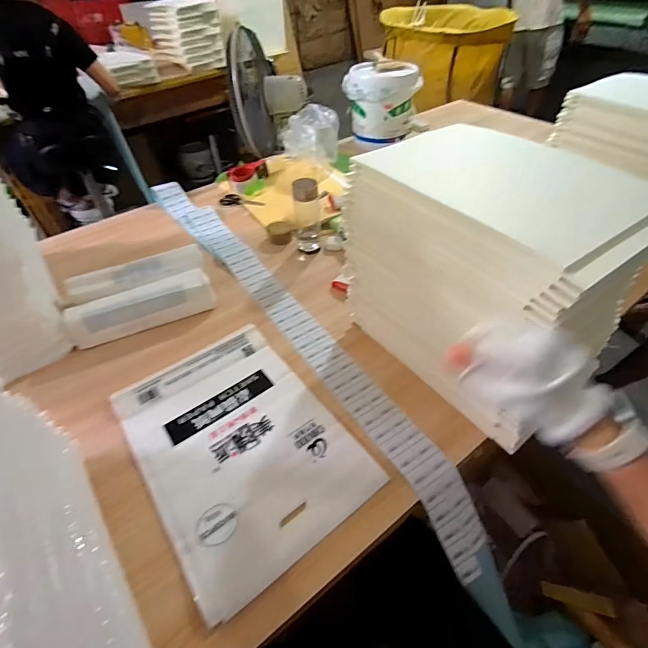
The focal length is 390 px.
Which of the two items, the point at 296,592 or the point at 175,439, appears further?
the point at 175,439

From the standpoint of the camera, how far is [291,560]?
550mm

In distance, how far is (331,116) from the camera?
4.040 feet

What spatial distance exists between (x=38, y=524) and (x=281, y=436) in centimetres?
35.0

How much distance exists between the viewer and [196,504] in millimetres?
595

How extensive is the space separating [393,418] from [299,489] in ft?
0.66

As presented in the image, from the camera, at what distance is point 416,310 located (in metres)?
0.67

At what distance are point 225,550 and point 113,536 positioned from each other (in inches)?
6.35

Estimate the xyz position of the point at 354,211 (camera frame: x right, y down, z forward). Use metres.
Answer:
(0.054, -0.198, 0.683)

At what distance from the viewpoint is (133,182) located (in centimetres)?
236.8

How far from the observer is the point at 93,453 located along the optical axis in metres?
0.64

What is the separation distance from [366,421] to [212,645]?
0.38 metres

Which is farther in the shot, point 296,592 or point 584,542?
point 584,542

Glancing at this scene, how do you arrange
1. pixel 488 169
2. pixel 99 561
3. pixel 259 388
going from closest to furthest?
pixel 99 561
pixel 488 169
pixel 259 388

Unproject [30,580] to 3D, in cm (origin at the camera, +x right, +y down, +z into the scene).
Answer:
(-25.4, 22.1, 33.5)

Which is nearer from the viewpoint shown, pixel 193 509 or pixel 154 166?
pixel 193 509

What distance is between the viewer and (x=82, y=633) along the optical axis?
0.37 metres

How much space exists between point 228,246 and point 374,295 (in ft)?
1.67

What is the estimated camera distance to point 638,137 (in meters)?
0.91

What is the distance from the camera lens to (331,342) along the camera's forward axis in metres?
0.82

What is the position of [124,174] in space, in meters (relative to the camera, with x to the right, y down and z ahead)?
(-1.171, -0.879, 2.284)

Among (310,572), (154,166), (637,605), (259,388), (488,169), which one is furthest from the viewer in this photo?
(154,166)

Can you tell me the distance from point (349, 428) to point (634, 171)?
906mm
